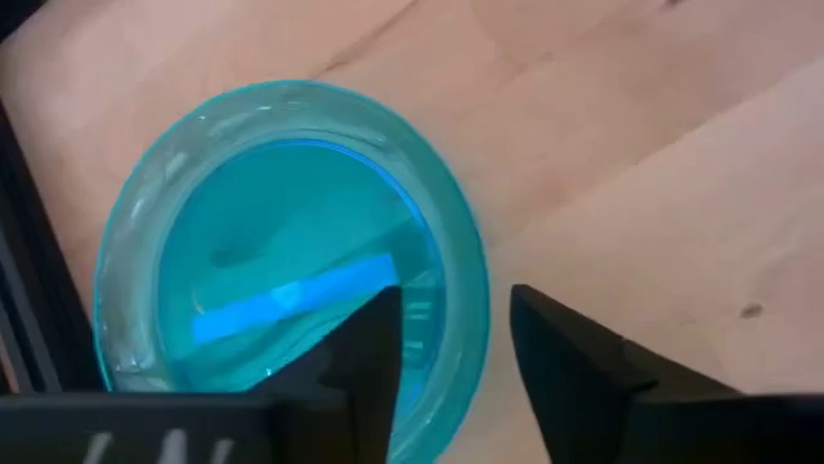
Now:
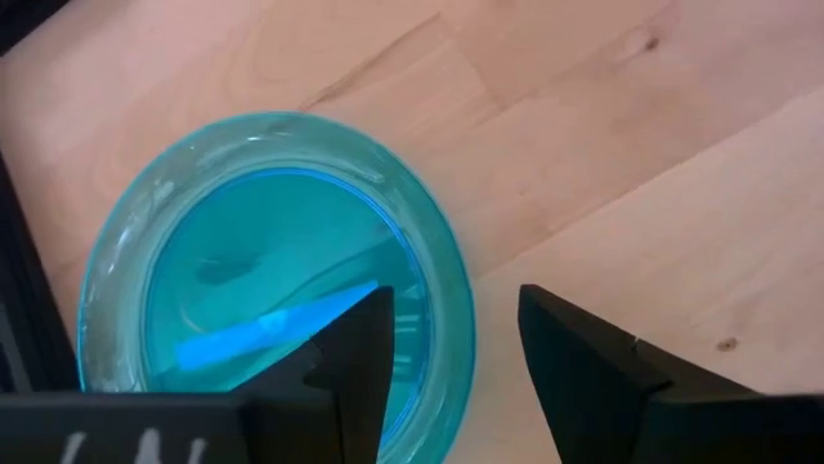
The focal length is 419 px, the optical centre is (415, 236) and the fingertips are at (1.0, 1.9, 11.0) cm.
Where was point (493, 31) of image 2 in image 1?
out of view
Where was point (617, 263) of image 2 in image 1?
[635, 231]
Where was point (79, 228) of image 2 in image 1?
[92, 204]
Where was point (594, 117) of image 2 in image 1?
[611, 80]
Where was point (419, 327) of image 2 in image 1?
[431, 311]
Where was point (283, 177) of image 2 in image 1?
[296, 148]
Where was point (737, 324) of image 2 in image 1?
[760, 290]
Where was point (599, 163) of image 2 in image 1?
[616, 127]
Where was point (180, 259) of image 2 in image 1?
[193, 234]
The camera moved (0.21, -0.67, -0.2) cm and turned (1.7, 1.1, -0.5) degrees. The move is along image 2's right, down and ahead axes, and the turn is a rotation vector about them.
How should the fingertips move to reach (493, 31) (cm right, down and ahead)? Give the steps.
Match in image 1: out of view, so can't triangulate
Depth ≈ 15.9 cm
Right of the camera = (x − centre x) × depth ÷ focal length = (493 − 415) × 15.9 ÷ 419 = 3.0 cm
Down from the camera = (y − centre y) × depth ÷ focal length = (31 − 236) × 15.9 ÷ 419 = -7.8 cm
Offset = (right, down, depth) − fingertips = (3.0, -7.8, 15.9) − (1.0, 1.9, 11.0) = (2.0, -9.7, 4.9) cm
Would the fingertips close on that exact spot? no
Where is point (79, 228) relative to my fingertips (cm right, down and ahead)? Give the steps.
Match in image 1: (92, 204)
Lens distortion: small
With the camera's turn undone = (92, 204) rotated by (-1.7, -1.1, 0.5) degrees = (80, 213)
Parallax in y = 213 − 228 = -15 px
Pixels from centre = 213 − 236 = -23 px
Depth = (focal length × move down − pixels from centre × move ahead) ÷ parallax = (419 × (-0.67) − (-23) × (-0.2)) ÷ (-15) = (-280.73 − 4.6) ÷ (-15) = -285.33 ÷ (-15) = 19.0 cm
Right of the camera ≈ -15.5 cm
Down from the camera ≈ -0.4 cm
Offset = (right, down, depth) − fingertips = (-15.5, -0.4, 19.0) − (1.0, 1.9, 11.0) = (-16.5, -2.3, 8.0) cm
Would the fingertips close on that exact spot? no
